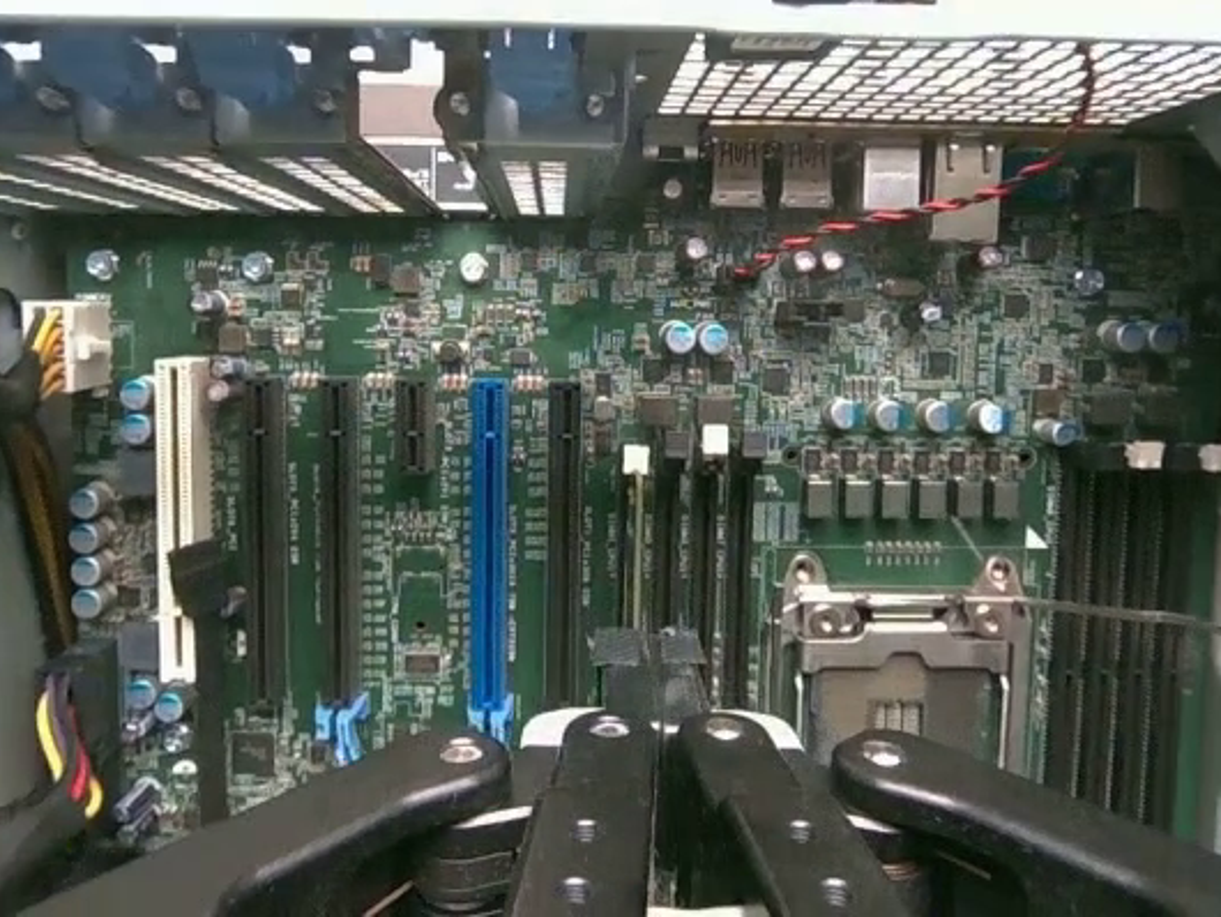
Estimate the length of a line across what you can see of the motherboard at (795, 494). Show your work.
Physical size ~ 31.0 cm
Endpoints: (73, 509), (1197, 486)
Size in pixels = sqrt((1197 - 73)**2 + (509 - 486)**2) = 1124 px
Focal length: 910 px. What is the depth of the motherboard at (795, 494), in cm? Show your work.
Distance from the camera = focal length * physical size / size in pixels = 910 * 31.0 / 1124 = 25.1 cm
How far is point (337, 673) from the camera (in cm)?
24.6
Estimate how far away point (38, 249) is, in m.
0.241
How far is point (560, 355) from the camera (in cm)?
25.0
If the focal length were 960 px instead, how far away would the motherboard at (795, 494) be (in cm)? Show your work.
Distance from the camera = focal length * physical size / size in pixels = 960 * 31.0 / 1124 = 26.5 cm
